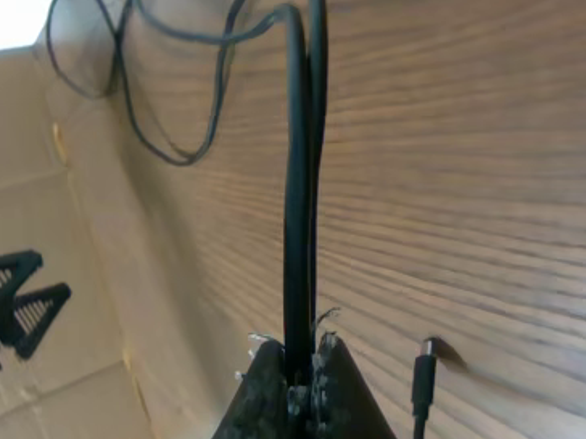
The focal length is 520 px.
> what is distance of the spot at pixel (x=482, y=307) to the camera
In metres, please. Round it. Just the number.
0.20
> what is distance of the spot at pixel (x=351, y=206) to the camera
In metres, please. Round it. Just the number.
0.25
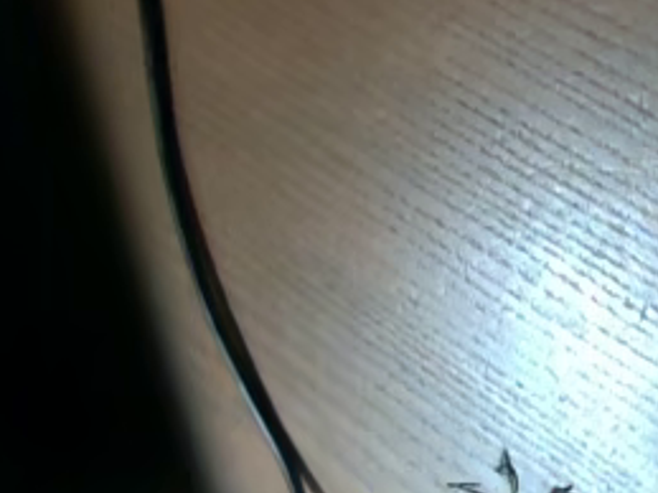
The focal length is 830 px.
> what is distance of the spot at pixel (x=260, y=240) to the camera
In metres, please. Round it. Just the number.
0.24
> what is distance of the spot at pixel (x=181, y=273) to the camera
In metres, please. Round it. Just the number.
0.27
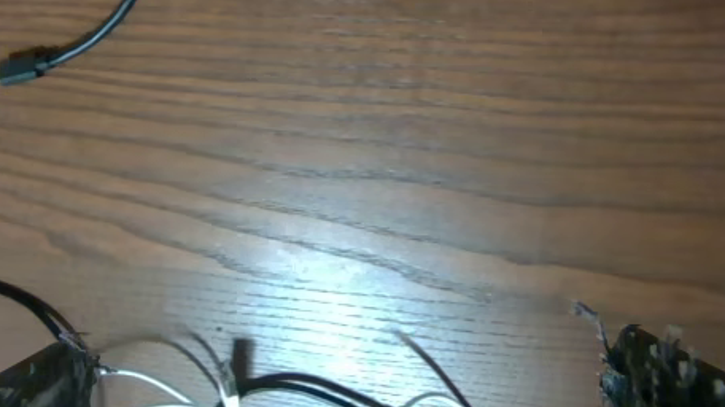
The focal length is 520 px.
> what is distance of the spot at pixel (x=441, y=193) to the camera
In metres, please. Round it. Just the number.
0.22
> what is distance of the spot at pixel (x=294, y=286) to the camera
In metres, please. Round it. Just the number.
0.24
